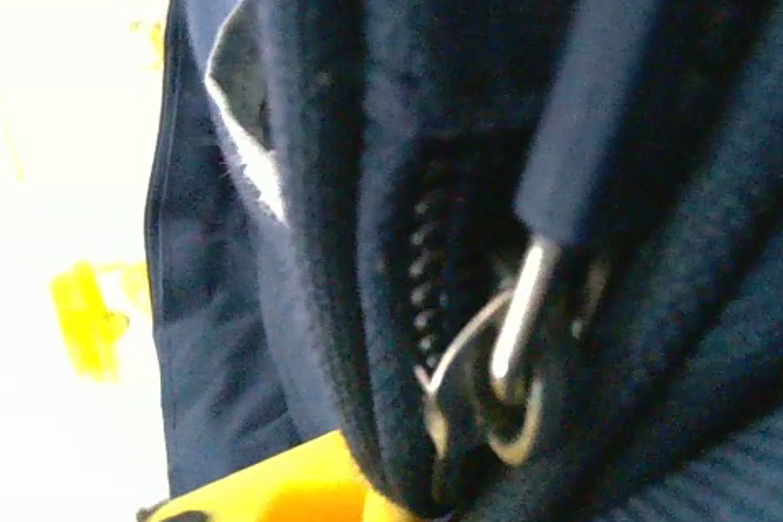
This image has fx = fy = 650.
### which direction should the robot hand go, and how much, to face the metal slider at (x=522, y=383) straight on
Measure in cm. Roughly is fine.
right: 0 centimetres and up: 3 centimetres

